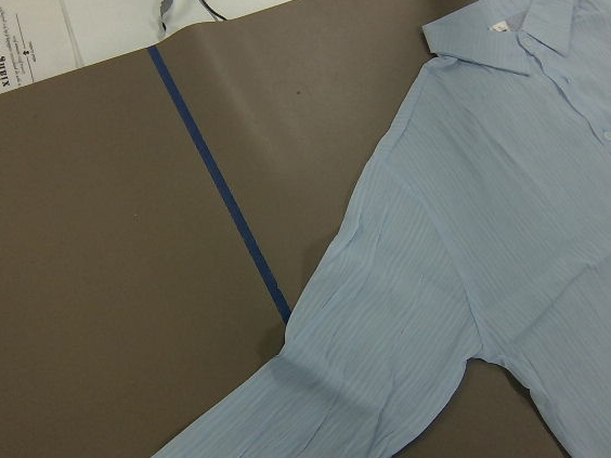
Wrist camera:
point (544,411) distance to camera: 44.9 centimeters
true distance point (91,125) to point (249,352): 27.6 centimeters
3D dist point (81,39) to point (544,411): 68.7 centimeters
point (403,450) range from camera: 42.9 centimeters
